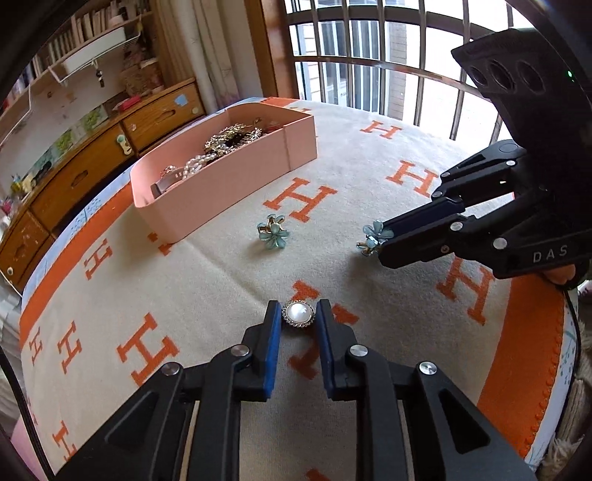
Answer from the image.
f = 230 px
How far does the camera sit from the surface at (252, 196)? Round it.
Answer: around 20 centimeters
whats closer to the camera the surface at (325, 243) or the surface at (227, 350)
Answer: the surface at (227, 350)
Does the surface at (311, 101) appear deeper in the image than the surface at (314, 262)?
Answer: yep
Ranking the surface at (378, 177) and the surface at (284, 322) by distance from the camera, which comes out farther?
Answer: the surface at (378, 177)
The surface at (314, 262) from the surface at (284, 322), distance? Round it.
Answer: around 4 centimeters
